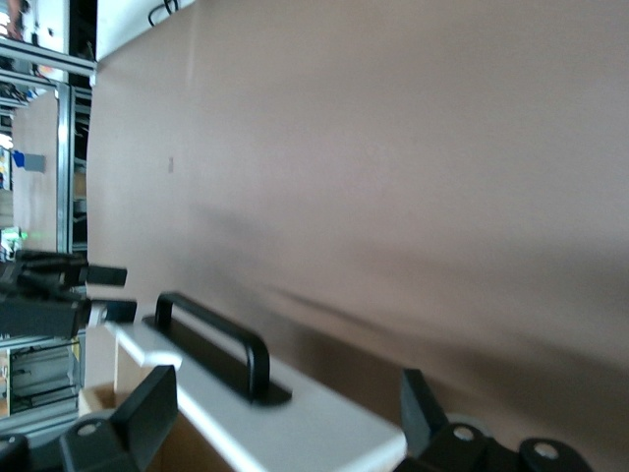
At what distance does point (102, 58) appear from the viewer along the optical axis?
1042 mm

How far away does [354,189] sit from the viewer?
373mm

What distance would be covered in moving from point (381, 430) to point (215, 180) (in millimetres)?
455

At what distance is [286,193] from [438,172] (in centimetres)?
19.8

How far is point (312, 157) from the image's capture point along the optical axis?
41.8 cm

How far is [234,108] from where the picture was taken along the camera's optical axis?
0.535 meters

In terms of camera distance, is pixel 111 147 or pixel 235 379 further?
pixel 111 147

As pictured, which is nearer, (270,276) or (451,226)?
(451,226)

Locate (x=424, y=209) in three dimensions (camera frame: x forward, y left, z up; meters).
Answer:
(0.317, -0.089, 0.023)

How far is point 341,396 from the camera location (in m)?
0.392

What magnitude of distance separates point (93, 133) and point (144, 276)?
583mm

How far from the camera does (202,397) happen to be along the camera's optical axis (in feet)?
0.780

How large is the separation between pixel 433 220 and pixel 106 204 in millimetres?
996

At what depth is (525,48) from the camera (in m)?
0.256

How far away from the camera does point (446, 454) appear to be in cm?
9.5

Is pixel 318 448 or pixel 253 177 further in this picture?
pixel 253 177

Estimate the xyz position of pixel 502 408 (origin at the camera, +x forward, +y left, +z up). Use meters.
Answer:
(0.273, -0.134, -0.124)

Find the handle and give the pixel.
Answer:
[211, 329]
